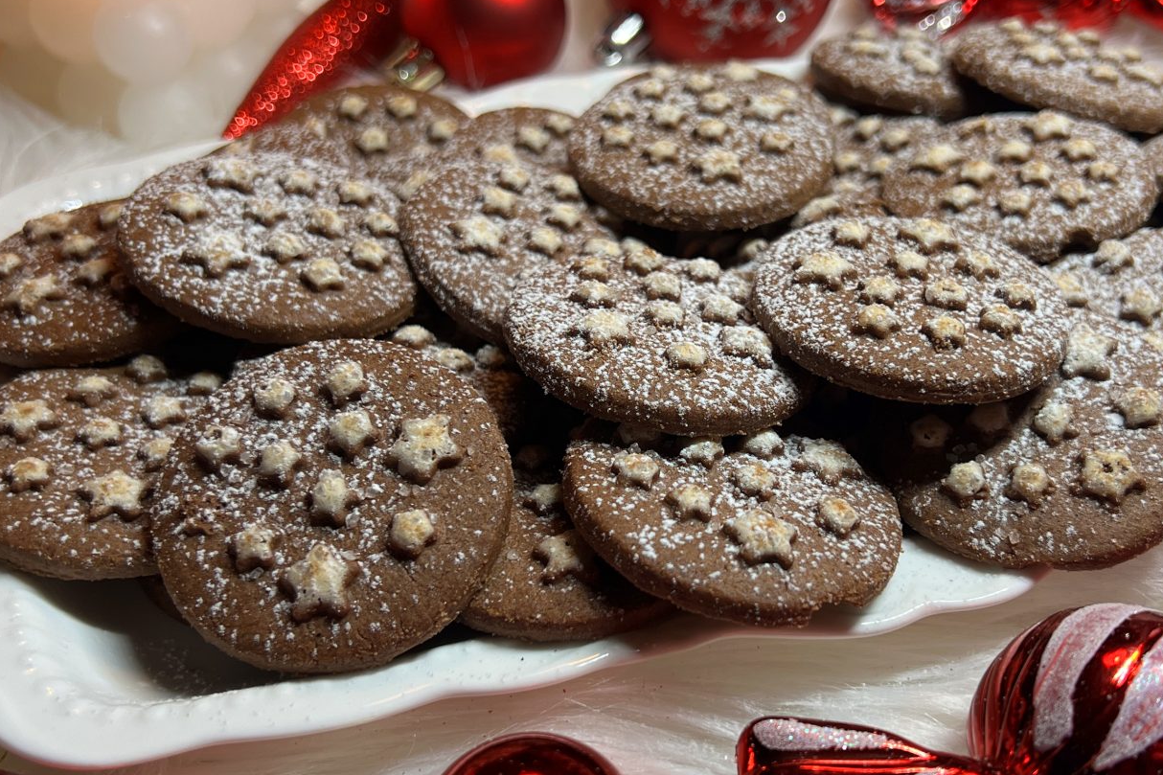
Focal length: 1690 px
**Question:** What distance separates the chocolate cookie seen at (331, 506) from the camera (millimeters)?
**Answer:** 287 mm.

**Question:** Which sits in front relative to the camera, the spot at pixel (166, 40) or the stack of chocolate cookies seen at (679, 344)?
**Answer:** The stack of chocolate cookies seen at (679, 344).

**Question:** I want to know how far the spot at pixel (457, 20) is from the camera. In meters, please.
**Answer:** 0.436 m.

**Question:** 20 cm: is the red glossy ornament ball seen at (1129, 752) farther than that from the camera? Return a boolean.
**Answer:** True

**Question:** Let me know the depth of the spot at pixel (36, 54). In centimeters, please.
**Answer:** 42.5 cm.

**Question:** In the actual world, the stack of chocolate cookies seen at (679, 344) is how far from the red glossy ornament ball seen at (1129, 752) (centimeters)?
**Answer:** 10.5 cm.

